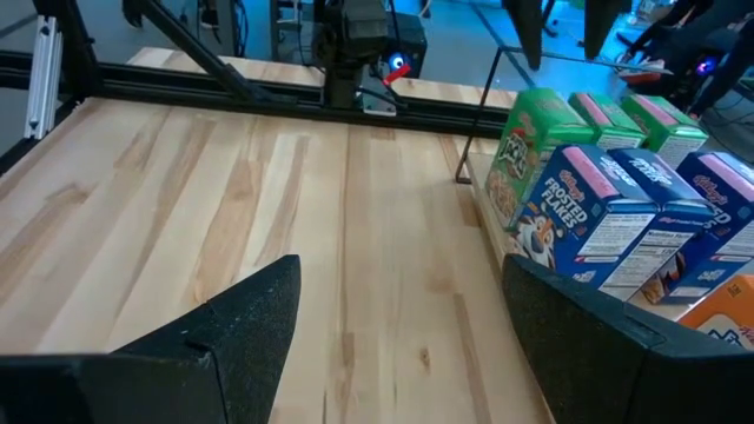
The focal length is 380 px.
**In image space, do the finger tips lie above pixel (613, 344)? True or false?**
True.

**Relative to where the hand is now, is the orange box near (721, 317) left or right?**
Right for the orange box near (721, 317).

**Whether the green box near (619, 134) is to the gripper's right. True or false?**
true

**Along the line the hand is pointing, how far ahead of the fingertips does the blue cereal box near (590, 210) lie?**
That'd be 14.4 cm.

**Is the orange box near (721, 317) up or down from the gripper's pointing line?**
Shift down.

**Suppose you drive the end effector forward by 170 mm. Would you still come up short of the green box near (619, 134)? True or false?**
true

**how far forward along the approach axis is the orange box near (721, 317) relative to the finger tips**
9.0 cm ahead.

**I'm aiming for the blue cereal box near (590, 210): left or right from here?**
Right for the blue cereal box near (590, 210).

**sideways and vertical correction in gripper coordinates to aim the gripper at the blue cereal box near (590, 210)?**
You'd move 13.4 cm right and 3.6 cm down.

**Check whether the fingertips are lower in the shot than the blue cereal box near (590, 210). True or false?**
True.

